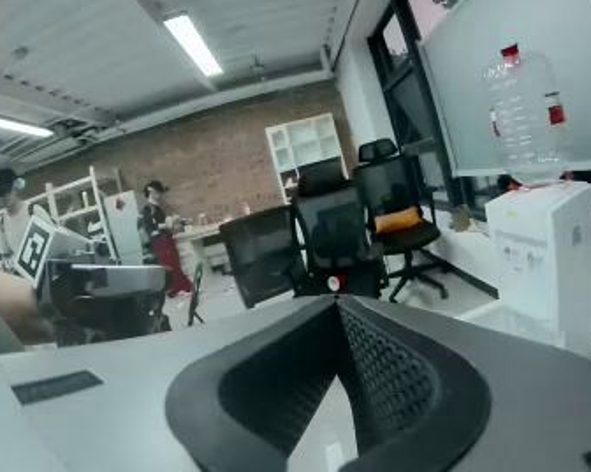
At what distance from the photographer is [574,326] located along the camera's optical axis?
0.621m

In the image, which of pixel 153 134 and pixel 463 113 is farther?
pixel 153 134

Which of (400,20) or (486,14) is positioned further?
(400,20)

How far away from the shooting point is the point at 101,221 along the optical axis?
3.481 metres

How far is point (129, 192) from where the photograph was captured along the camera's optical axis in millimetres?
3443

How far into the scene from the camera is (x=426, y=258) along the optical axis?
2.354 meters

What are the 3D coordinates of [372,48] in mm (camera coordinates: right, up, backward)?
(861, 2203, -2539)

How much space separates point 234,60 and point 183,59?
806 millimetres

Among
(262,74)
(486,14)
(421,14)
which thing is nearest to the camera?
(486,14)

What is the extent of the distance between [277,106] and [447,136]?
8.571 feet

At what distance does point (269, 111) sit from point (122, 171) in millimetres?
2519

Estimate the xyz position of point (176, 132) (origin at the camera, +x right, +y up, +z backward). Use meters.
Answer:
(-1.851, 1.464, -3.761)

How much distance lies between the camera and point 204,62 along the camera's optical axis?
229.1cm

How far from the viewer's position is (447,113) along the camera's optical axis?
1.812 meters

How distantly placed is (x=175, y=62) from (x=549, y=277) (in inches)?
147.71

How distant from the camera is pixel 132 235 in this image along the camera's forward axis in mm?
3546

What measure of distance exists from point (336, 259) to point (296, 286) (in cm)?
32.1

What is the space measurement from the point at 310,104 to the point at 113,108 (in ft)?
9.919

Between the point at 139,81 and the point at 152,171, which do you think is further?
the point at 152,171

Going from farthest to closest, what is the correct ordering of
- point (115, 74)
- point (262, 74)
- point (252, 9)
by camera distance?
point (262, 74), point (115, 74), point (252, 9)

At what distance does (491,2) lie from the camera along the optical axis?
0.876 meters

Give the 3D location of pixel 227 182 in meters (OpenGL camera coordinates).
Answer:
(-1.015, 0.762, -3.911)

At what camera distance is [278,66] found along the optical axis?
11.235 ft
